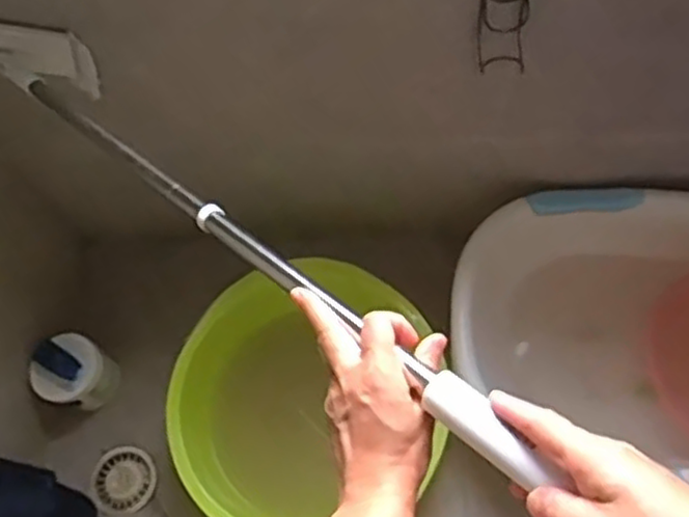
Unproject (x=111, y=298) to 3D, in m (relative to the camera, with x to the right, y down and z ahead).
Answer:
(-0.433, 0.071, 1.401)

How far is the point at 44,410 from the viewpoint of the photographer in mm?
1314

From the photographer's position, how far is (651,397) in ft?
4.058

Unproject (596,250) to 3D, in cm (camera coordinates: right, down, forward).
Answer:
(46.4, -1.6, 130.7)

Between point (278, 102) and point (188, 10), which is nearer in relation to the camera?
point (188, 10)

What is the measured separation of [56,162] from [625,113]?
0.979 m

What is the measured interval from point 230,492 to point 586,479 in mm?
894

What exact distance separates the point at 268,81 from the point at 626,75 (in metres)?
0.545

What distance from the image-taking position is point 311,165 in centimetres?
125.4

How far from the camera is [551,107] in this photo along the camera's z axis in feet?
3.613

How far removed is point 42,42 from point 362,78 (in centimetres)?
44.0

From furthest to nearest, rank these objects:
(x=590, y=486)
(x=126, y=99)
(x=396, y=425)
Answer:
(x=126, y=99) → (x=396, y=425) → (x=590, y=486)

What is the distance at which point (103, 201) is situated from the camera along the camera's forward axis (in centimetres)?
139.1

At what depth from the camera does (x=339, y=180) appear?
1.277m

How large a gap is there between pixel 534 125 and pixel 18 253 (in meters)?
0.889

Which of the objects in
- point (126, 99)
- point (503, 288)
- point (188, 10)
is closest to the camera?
point (188, 10)

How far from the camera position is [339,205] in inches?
51.90

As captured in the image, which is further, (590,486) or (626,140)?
(626,140)

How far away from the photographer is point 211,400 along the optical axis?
118.9cm

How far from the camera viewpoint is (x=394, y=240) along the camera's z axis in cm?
136.6

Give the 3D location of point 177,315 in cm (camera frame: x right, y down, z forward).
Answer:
(-32.2, 10.6, 145.3)

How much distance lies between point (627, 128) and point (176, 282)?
892 millimetres

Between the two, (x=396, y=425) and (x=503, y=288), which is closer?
(x=396, y=425)
